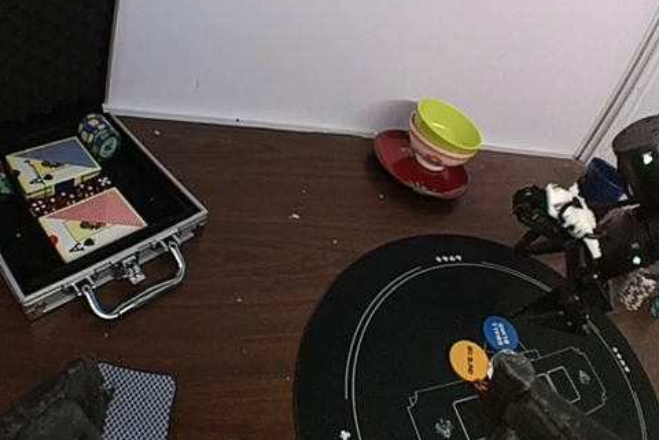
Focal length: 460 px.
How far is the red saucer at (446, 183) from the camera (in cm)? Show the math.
Actual span ≈ 15.2 cm
Opposite edges: (374, 139), (462, 193)
Span in pixels = √((462 - 374)² + (193 - 139)²) = 103 px
Depth = focal length · actual span / span in pixels = 460 · 15.2 / 103 = 67.9 cm
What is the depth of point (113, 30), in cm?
47.1
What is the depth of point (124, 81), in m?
0.60
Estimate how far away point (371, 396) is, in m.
0.37
